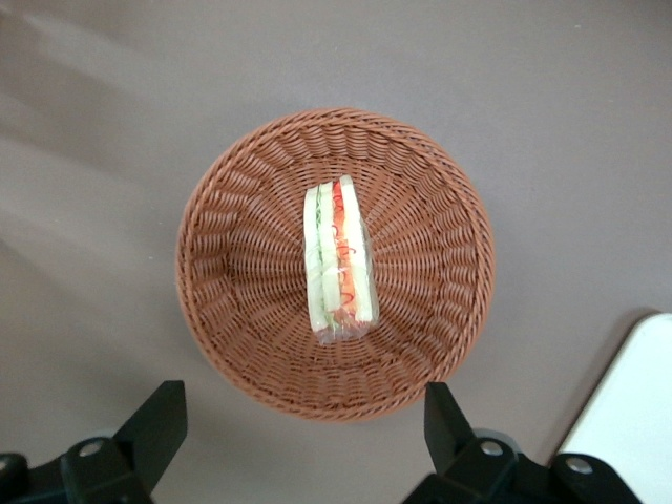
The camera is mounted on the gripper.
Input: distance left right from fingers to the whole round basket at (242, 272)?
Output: left by 8.6 cm
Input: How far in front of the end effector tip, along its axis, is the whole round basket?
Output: 26.0 cm
